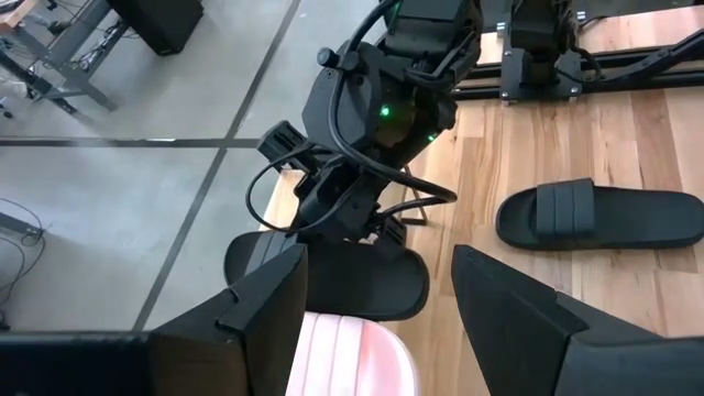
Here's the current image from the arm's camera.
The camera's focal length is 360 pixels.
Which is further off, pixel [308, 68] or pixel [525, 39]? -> Of pixel [308, 68] and pixel [525, 39], the more distant from the viewpoint is pixel [308, 68].
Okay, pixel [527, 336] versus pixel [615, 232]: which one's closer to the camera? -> Between pixel [527, 336] and pixel [615, 232], the lens is nearest to pixel [527, 336].
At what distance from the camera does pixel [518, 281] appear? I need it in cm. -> The camera's distance to pixel [518, 281] comes out to 7.9 centimeters.
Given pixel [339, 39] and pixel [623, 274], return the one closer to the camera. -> When pixel [339, 39] and pixel [623, 274] are compared by distance to the camera, the closer is pixel [623, 274].
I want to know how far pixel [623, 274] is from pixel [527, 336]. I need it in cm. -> Between pixel [623, 274] and pixel [527, 336], the distance is 50.8 centimeters.
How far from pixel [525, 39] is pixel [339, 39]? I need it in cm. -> Between pixel [339, 39] and pixel [525, 39], the distance is 211.9 centimeters.
